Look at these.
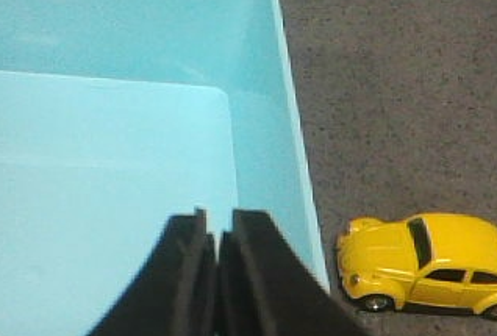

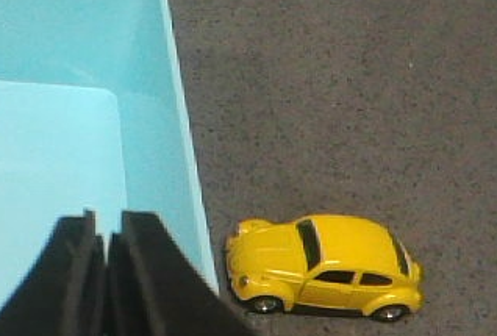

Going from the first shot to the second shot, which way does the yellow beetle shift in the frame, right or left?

left

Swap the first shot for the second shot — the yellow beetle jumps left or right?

left

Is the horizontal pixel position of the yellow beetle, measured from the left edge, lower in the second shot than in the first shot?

yes

